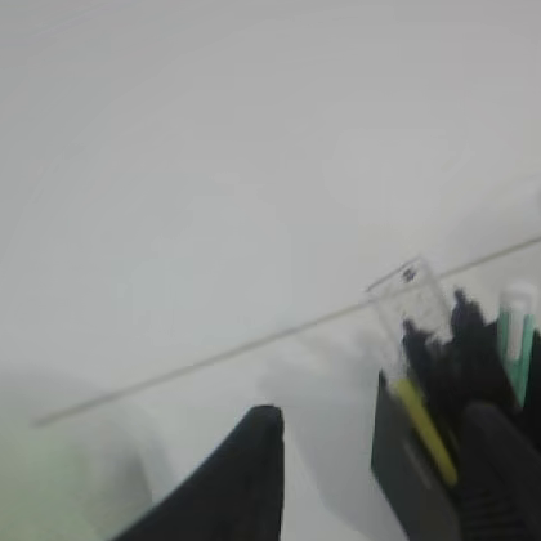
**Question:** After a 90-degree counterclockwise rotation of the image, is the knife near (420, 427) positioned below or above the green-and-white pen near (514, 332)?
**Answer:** Below.

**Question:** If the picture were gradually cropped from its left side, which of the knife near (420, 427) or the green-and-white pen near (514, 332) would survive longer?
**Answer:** The green-and-white pen.

